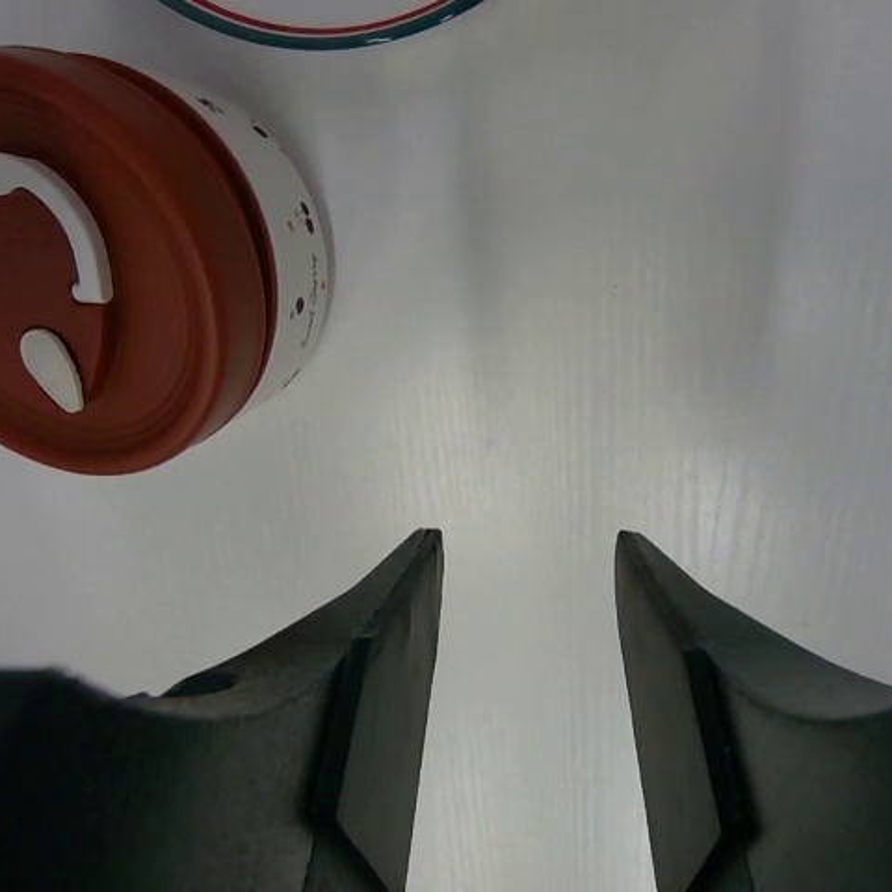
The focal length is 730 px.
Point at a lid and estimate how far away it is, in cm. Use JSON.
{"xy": [101, 298], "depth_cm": 18.8}
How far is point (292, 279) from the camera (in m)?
0.217
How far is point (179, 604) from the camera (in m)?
0.310
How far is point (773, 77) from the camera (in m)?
0.201
